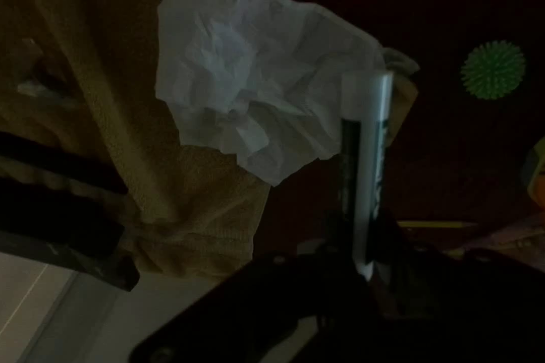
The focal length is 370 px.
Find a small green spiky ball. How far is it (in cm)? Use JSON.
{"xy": [493, 67], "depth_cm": 25.4}
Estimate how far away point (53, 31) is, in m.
0.280
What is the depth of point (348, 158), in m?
0.144
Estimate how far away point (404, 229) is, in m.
0.432
